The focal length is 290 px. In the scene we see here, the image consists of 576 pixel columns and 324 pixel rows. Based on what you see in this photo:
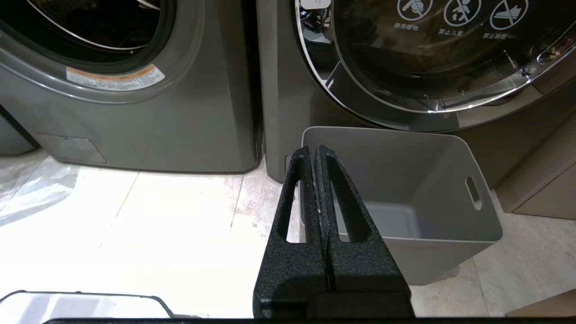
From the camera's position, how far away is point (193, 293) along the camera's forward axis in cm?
69.2

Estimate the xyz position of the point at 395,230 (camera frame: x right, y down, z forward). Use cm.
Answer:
(29.2, 18.4, 79.5)

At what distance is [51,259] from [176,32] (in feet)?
2.16

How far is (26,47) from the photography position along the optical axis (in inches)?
25.46

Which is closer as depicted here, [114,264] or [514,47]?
[514,47]

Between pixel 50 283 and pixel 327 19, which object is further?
pixel 50 283

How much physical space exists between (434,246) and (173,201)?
0.69 metres

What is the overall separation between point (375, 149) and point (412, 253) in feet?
0.82

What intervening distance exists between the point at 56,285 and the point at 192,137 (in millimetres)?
483

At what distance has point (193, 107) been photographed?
2.270ft

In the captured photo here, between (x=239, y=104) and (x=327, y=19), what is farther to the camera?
(x=239, y=104)

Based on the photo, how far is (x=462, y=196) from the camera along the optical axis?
23.62 inches

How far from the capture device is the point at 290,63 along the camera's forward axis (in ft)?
1.86

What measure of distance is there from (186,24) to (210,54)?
0.236 ft

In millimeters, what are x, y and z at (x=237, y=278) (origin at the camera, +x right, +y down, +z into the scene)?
(-129, 286, 715)

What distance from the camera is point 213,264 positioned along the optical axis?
73.7 cm

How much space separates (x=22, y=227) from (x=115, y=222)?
25.4cm

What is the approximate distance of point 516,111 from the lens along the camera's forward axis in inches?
21.58

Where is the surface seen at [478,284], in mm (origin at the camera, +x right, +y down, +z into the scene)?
(463, 296, 700)

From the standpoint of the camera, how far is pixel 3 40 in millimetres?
633

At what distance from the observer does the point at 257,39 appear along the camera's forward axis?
612 mm
